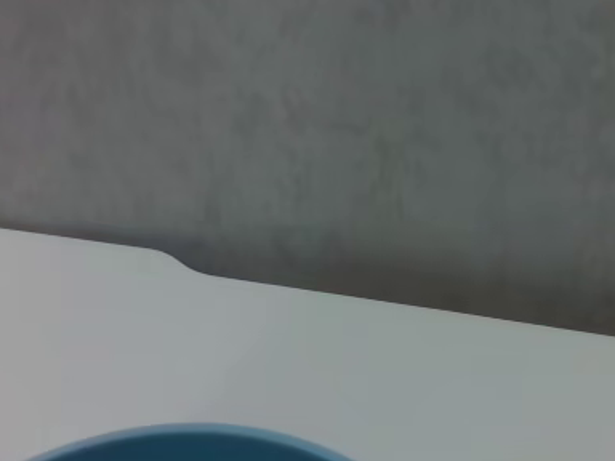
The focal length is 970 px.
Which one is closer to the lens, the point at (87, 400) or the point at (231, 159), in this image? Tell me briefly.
That's the point at (87, 400).
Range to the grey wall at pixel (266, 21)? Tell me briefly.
Depth: 57.9 cm.
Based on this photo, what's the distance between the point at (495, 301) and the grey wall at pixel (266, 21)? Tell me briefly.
21.7 cm or so.
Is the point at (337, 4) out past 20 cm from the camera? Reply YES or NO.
YES.
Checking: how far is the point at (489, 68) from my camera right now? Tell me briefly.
It's roughly 52.9 cm from the lens.
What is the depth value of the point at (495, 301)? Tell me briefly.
58.6 cm from the camera.
